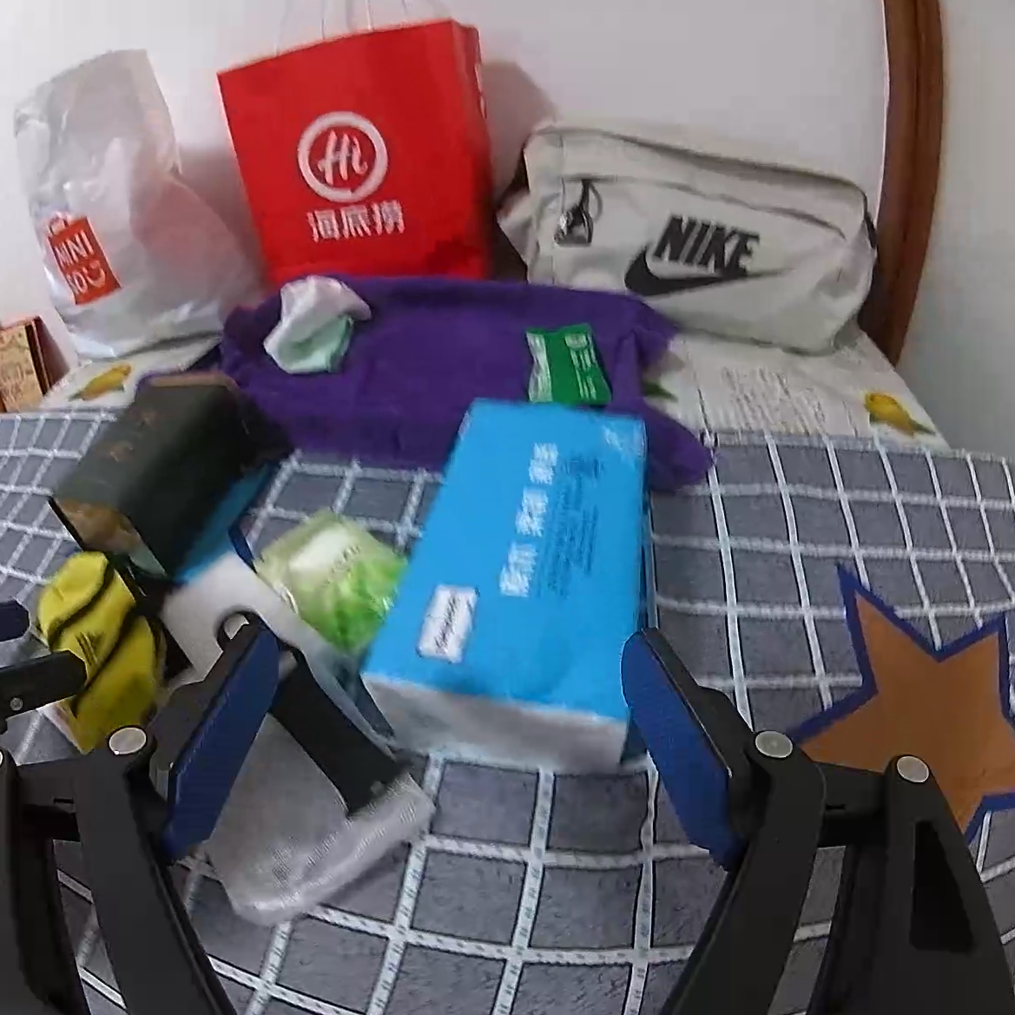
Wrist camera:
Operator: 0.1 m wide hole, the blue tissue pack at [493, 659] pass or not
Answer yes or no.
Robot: Yes
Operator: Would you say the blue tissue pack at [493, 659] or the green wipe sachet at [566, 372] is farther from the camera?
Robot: I think the green wipe sachet.
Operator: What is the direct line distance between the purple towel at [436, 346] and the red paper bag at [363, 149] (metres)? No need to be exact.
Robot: I'd say 0.20 m.
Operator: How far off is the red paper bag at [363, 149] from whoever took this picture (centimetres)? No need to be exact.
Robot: Estimated at 40 cm.
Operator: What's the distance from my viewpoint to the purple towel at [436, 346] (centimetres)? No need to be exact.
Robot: About 42 cm from the camera.
